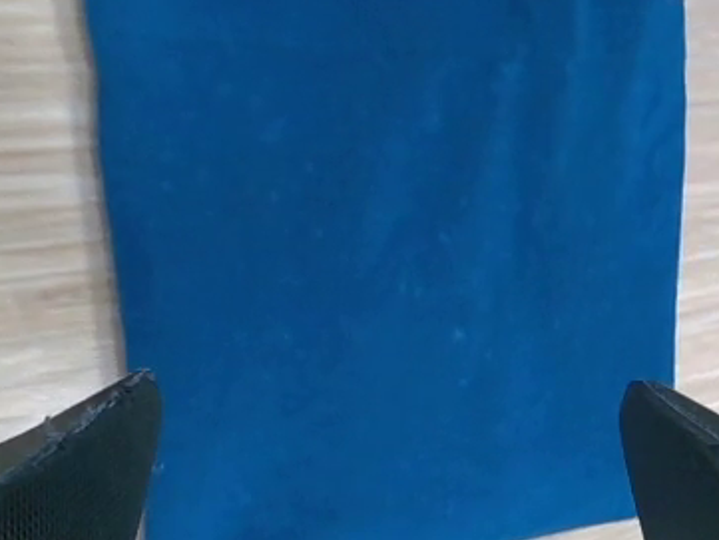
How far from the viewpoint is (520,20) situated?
0.870 feet

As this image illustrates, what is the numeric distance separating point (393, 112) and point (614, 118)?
9.1cm

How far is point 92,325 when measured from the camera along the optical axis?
23.4 cm

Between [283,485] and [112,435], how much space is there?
13.0 cm

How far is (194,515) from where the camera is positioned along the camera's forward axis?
23.7cm

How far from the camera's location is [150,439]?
14.5cm

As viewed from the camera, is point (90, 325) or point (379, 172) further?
point (379, 172)

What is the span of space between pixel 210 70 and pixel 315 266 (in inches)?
2.60

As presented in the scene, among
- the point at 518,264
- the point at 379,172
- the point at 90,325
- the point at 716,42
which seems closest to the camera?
the point at 90,325

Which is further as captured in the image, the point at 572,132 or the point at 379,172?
the point at 572,132

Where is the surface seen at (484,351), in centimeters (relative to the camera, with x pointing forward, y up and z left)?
(27.0, -2.9, -4.4)

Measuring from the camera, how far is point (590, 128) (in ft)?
0.938

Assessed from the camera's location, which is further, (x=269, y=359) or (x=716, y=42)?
(x=716, y=42)

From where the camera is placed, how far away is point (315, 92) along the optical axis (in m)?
0.247

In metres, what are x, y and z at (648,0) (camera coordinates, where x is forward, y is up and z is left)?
(0.285, 0.099, -0.107)

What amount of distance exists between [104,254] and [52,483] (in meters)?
0.138

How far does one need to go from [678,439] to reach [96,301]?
173 mm

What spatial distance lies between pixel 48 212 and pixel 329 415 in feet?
0.339

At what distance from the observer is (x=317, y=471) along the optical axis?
0.251 metres

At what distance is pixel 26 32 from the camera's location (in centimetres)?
22.2

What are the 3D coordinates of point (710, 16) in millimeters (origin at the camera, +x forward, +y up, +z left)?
(324, 107, -149)

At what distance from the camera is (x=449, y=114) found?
0.843 feet

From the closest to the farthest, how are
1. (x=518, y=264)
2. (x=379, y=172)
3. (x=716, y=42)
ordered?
(x=379, y=172) → (x=518, y=264) → (x=716, y=42)
